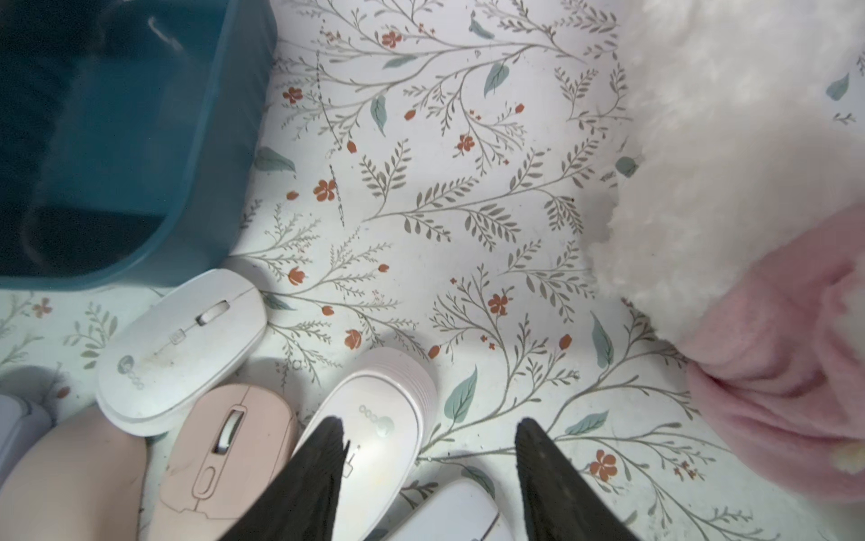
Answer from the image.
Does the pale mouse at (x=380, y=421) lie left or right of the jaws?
left
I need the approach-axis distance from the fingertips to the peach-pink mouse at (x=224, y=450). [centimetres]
3.5 centimetres
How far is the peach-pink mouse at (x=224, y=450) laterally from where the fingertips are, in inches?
left: 4.1 inches
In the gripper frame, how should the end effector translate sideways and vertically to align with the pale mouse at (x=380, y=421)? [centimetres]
left: 2.6 centimetres / down: 5.0 centimetres
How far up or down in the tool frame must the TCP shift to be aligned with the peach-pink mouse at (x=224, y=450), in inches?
down: 2.3 inches
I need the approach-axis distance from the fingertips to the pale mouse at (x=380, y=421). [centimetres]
4.5 centimetres
